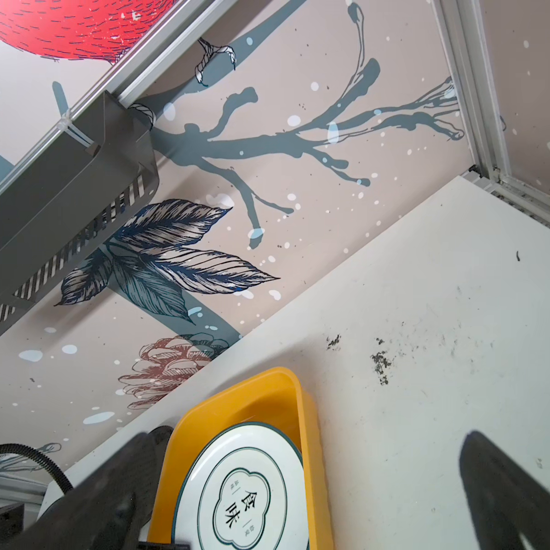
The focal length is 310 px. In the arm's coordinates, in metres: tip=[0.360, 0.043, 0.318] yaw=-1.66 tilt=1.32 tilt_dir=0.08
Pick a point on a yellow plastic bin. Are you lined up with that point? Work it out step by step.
Yellow plastic bin: at (269, 399)
Going straight down, the gripper lands: below the picture
Error right in the picture ≈ -0.251 m
Error up in the picture ≈ 0.182 m
Picture right, in the arm's axes = (cos(yaw), sin(yaw)) = (cos(-1.66), sin(-1.66)) = (-0.089, -0.996)
Picture up, in the arm's axes = (-sin(yaw), cos(yaw)) = (0.996, -0.089)
Move = error right × picture right + error up × picture up = -0.251 × (-0.089, -0.996) + 0.182 × (0.996, -0.089) = (0.204, 0.234) m
Goal = tip + move = (0.360, 0.043) + (0.204, 0.234) = (0.564, 0.277) m
Distance to move = √(0.204² + 0.234²) = 0.310 m
Lined up (within 0.02 m)? 0.310 ≥ 0.02, so no
